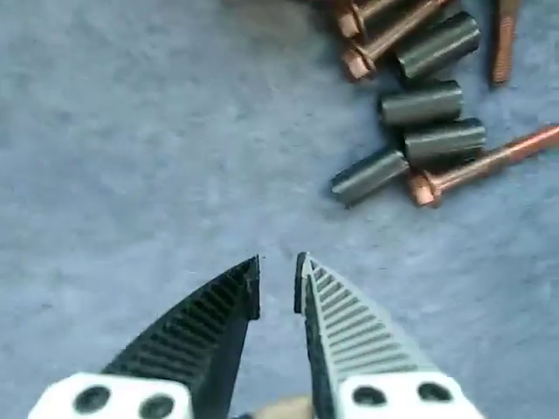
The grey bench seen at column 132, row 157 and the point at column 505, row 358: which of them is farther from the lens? point at column 505, row 358
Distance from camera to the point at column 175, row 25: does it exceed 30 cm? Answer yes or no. No.
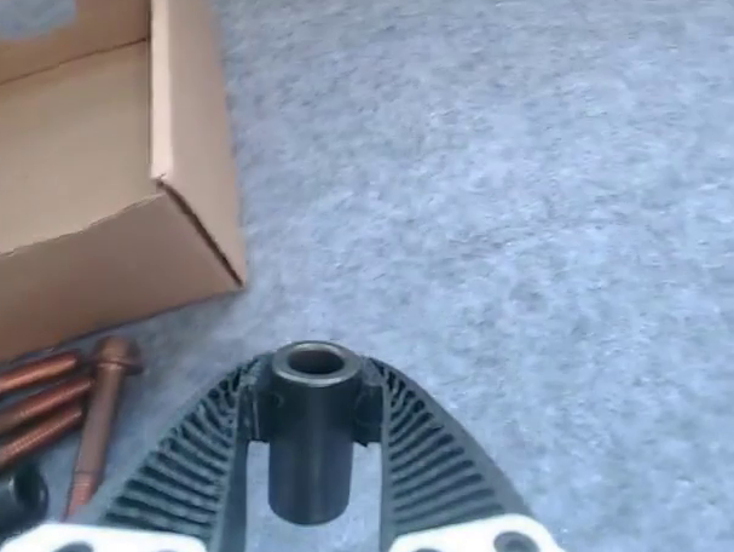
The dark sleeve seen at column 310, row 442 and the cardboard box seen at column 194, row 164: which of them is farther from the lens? cardboard box
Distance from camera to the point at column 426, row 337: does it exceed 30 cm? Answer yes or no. No.
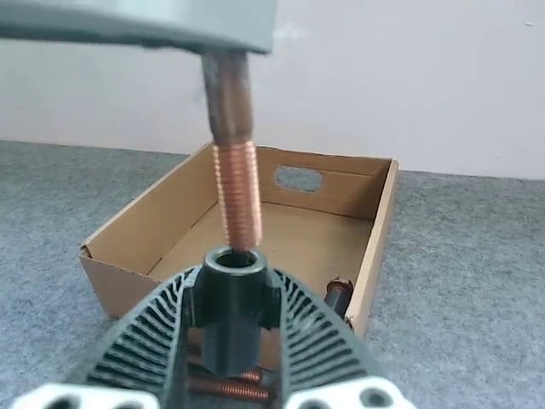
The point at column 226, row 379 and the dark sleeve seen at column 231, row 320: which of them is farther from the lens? point at column 226, row 379
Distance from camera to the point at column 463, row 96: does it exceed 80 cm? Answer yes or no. No.
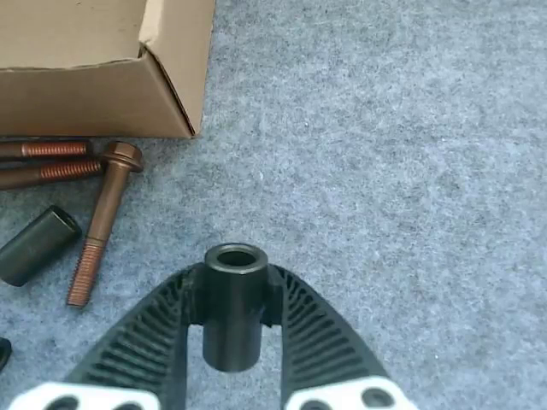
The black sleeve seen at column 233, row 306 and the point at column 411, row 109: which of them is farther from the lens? point at column 411, row 109
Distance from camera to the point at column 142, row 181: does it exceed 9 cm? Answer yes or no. Yes.
